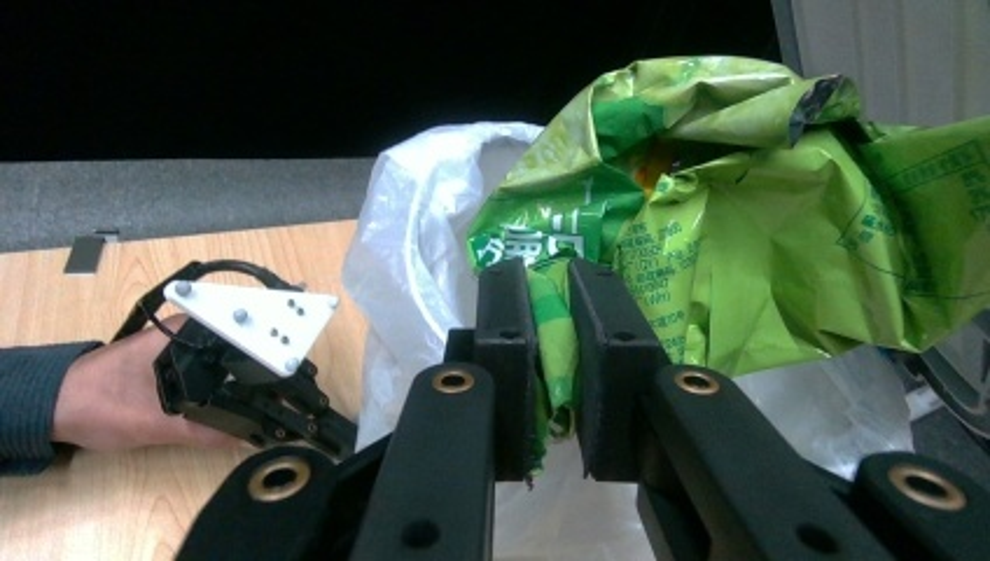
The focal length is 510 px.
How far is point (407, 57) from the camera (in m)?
1.219
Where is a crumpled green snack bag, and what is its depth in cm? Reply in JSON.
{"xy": [750, 223], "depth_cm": 11.5}
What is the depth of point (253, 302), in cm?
25.4
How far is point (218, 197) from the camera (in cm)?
127.2
